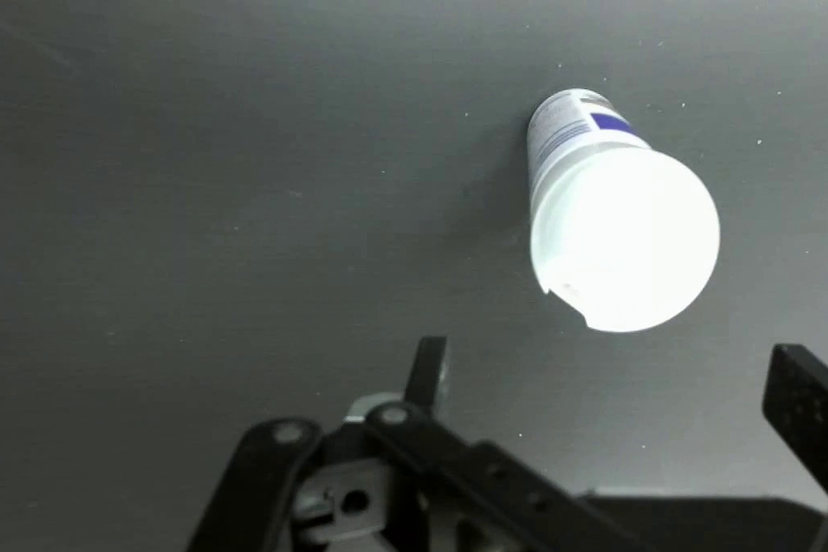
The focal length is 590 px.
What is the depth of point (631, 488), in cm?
52.3
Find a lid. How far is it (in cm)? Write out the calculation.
Pixel: (627, 219)
Endpoints: (572, 306), (683, 166)
Size in the image = sqrt((683 - 572)^2 + (306 - 166)^2) = 179 px
True size: about 6.2 cm
Depth = focal length * true size / size in the image = 590 * 6.2 / 179 = 20.4 cm
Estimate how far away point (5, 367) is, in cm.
47.8
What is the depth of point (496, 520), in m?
0.082
